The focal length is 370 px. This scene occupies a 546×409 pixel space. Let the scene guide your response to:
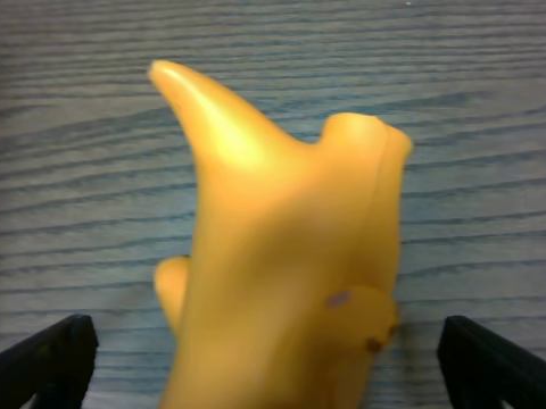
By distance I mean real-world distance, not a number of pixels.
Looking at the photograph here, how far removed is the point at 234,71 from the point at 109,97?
57mm

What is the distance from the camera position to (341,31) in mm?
159

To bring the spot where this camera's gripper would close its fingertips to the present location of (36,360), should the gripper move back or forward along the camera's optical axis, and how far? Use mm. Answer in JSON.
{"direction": "back", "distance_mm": 24}

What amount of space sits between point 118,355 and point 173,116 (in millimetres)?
100

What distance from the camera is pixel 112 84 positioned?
0.162 meters

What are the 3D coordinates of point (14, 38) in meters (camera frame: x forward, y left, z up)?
(0.170, 0.123, 0.080)

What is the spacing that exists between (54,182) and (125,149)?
3.5cm

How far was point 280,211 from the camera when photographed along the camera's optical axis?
0.290 feet

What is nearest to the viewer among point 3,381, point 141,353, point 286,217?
point 3,381

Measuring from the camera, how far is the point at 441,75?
153 millimetres

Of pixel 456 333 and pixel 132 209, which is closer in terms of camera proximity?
pixel 456 333

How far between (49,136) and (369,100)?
0.140 m

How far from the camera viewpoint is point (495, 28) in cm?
15.4

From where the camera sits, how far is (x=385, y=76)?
0.154m

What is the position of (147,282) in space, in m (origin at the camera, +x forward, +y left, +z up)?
(0.147, 0.051, -0.031)

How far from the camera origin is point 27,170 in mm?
158

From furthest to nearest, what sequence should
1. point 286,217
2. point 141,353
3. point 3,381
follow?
point 141,353 > point 286,217 > point 3,381

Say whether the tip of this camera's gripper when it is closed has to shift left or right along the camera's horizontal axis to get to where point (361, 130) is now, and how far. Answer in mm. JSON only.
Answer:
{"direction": "right", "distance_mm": 25}

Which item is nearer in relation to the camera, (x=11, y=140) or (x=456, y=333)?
(x=456, y=333)

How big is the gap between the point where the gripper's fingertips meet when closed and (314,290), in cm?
2.0

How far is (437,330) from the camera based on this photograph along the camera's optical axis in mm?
137

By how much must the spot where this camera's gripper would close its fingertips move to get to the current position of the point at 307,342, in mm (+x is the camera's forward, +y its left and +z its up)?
(-7, -11, 2)

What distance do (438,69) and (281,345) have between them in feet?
0.424

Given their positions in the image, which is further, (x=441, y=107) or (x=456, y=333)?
(x=441, y=107)

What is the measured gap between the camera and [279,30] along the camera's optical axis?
6.34 inches

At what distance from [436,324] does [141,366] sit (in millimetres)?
113

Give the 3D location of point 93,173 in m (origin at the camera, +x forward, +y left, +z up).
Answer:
(0.156, 0.077, 0.013)
